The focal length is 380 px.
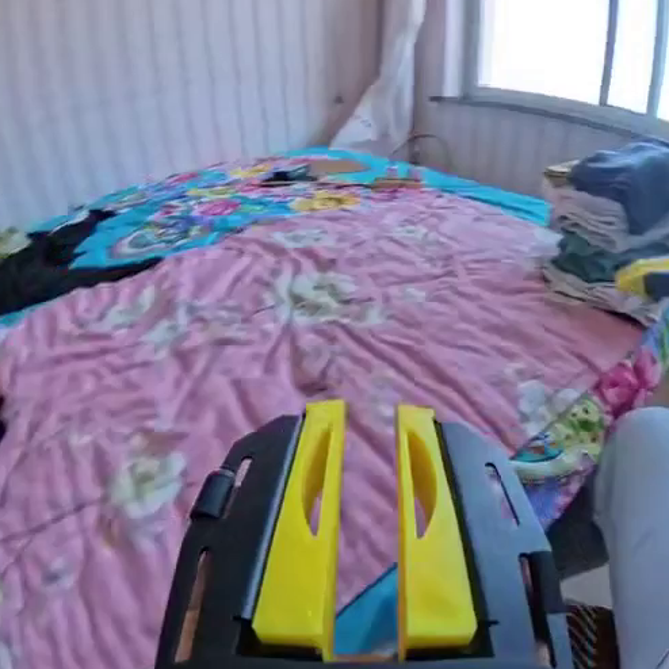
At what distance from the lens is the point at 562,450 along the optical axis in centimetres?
45.0

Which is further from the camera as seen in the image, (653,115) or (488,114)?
(488,114)

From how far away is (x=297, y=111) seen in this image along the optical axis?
2194mm

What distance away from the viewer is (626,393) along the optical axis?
53.0 cm

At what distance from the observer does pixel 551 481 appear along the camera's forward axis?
42.2 centimetres

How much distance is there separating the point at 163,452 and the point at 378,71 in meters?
2.69

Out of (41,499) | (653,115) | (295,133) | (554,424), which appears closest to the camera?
(41,499)

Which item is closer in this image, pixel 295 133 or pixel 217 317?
pixel 217 317

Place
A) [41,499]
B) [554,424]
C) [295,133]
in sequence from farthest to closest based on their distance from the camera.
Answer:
[295,133] → [554,424] → [41,499]

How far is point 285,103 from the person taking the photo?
2.13 meters

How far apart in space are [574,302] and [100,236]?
1482 mm

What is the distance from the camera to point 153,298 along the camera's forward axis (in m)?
0.77

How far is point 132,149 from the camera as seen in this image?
1811 millimetres

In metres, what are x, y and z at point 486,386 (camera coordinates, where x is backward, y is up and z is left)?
(-0.500, -0.068, -0.211)

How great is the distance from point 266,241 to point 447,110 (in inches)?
73.01

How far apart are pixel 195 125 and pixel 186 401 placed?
199.1 centimetres

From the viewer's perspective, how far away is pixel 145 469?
0.41 meters

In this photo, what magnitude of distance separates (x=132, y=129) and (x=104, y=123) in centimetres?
15.1

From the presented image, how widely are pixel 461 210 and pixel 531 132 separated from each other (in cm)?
111.0

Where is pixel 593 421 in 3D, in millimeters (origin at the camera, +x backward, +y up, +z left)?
(-484, -120, -392)

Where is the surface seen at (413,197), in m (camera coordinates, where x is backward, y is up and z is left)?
(-1.317, 0.496, -0.270)

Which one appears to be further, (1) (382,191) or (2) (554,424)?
(1) (382,191)

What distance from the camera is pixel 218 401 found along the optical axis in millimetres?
503
